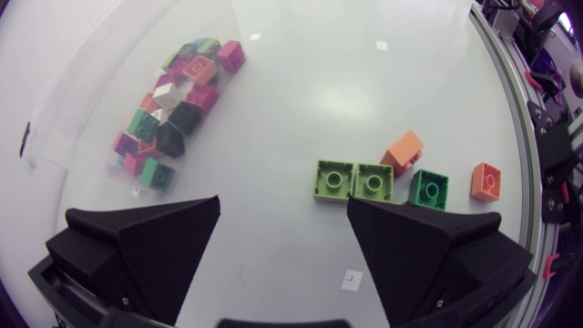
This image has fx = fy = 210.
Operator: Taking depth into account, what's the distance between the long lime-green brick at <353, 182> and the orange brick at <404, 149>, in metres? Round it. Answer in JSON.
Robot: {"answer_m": 0.05}
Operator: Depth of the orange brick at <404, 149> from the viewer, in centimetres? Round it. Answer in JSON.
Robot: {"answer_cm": 15}
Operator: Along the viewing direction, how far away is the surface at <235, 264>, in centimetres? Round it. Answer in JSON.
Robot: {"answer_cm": 17}
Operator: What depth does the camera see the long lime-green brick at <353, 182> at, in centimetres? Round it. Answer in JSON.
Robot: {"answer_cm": 16}
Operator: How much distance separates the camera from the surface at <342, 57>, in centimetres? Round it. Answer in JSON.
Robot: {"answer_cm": 24}
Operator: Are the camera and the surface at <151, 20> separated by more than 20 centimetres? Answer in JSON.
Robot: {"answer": false}
